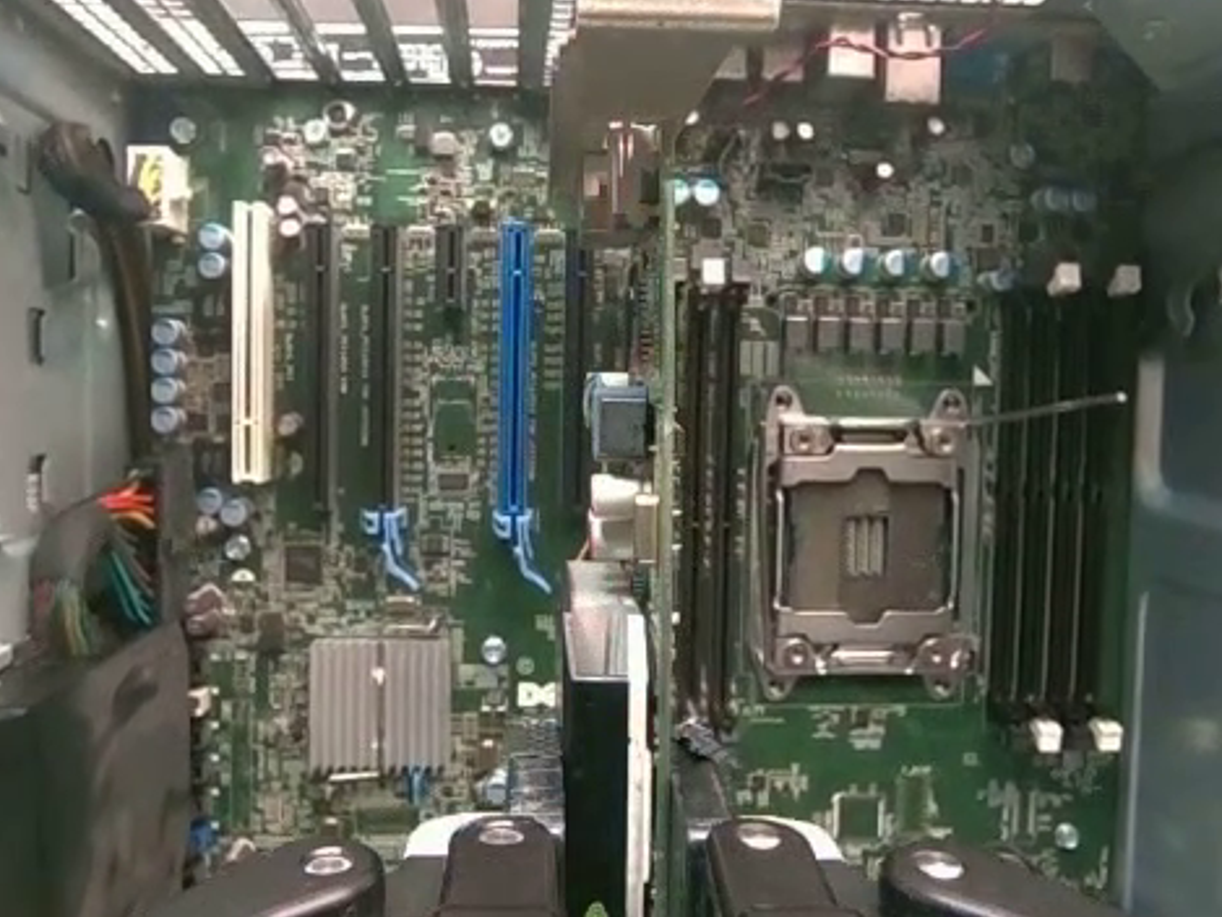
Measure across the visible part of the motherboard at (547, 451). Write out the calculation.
Physical size: about 31.5 cm
Edges: (166, 439), (1124, 470)
Size in pixels = sqrt((1124 - 166)^2 + (470 - 439)^2) = 959 px
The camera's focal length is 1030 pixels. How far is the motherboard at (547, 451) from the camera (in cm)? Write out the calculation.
Distance = focal length * physical size / size in pixels = 1030 * 31.5 / 959 = 33.8 cm
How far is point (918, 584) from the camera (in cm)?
33.8
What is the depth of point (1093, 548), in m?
0.341
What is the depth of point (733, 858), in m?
0.103
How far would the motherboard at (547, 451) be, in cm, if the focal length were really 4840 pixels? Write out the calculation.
Distance = focal length * physical size / size in pixels = 4840 * 31.5 / 959 = 159.0 cm
